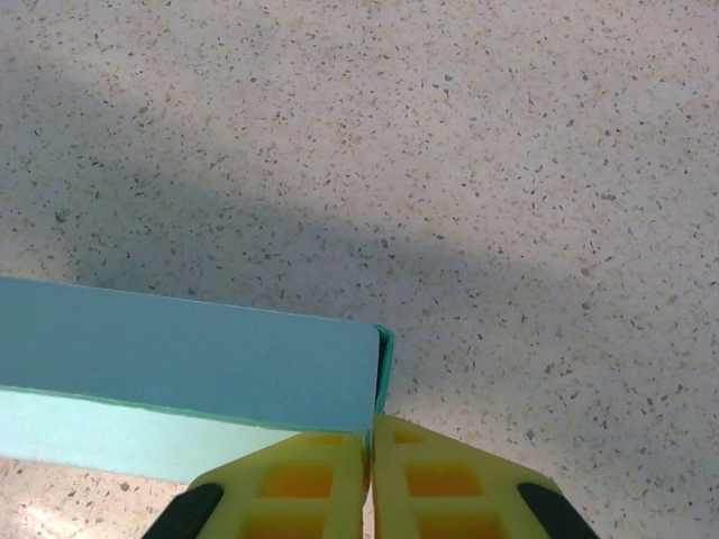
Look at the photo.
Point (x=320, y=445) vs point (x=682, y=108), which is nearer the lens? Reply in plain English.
Point (x=320, y=445) is closer.
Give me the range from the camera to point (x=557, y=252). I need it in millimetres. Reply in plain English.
Roughly 221mm from the viewpoint.
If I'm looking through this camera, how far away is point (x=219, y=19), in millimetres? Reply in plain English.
Approximately 258mm.
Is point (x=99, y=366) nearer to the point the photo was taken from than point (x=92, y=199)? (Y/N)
Y.
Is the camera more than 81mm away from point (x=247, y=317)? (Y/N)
Y.
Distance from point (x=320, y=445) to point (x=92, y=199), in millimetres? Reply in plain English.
It's about 213mm.
